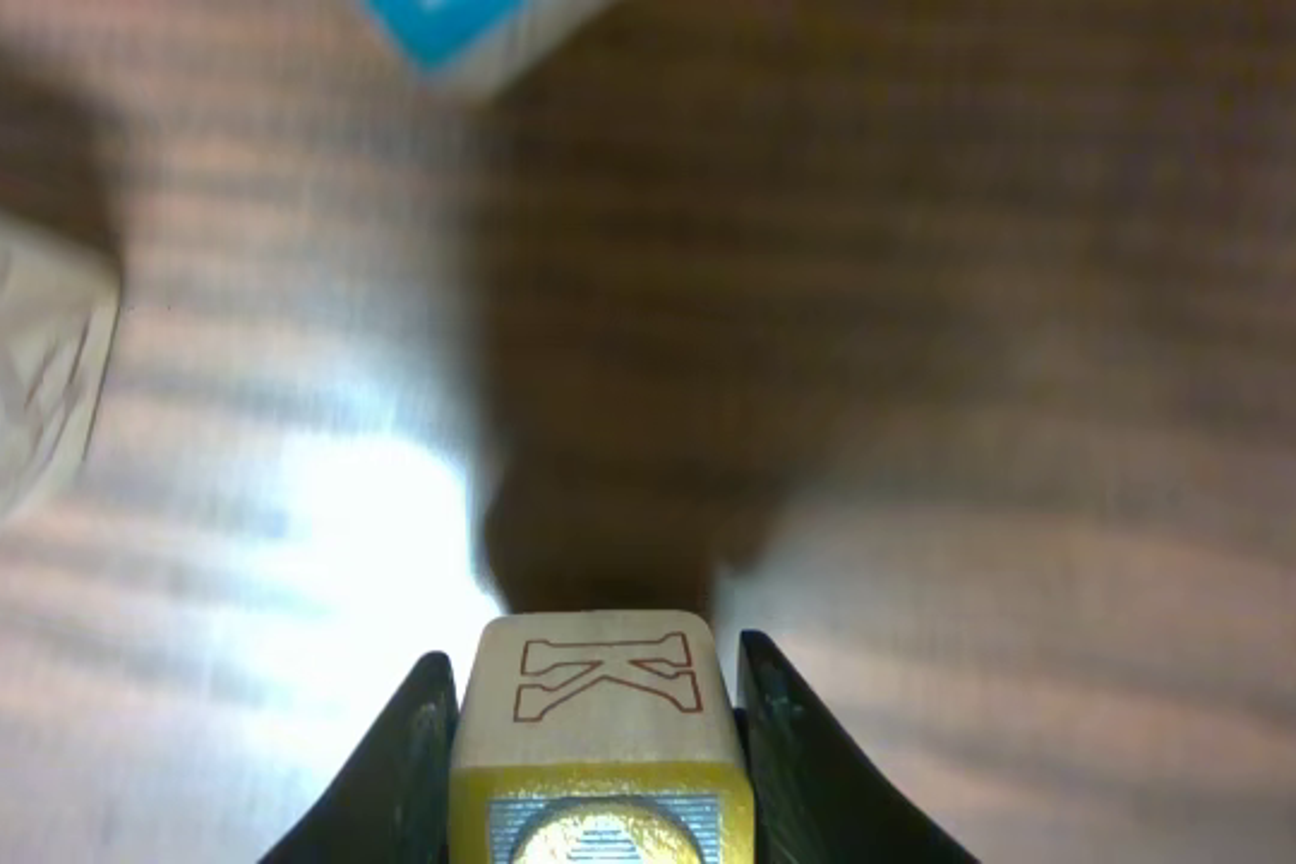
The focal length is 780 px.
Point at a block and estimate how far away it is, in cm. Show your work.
Pixel: (598, 771)
Opposite edges: (457, 738), (735, 738)
Apparent size = 735 - 457 = 278 px
Physical size ≈ 2.9 cm
Distance from the camera = focal length * physical size / apparent size = 780 * 2.9 / 278 = 8.1 cm
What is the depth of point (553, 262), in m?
0.09
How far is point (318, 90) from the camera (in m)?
0.09
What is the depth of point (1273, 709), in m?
0.11
